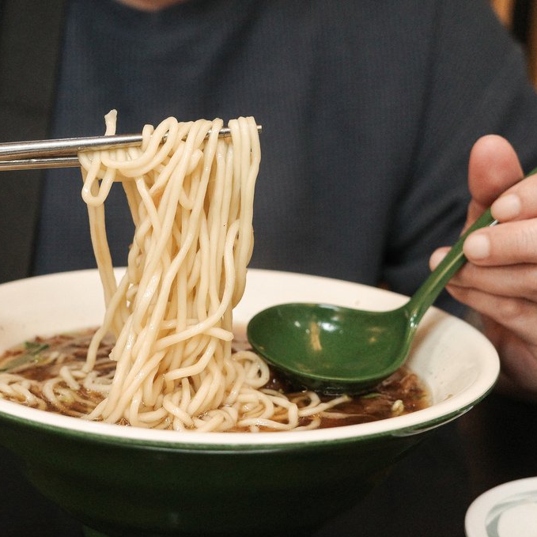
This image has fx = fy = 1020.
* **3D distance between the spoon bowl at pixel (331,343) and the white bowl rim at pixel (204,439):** 156 millimeters.
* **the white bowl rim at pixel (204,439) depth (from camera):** 309 millimeters.
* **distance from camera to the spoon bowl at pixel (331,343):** 453 millimeters.
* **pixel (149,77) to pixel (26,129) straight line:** 80 millimeters.
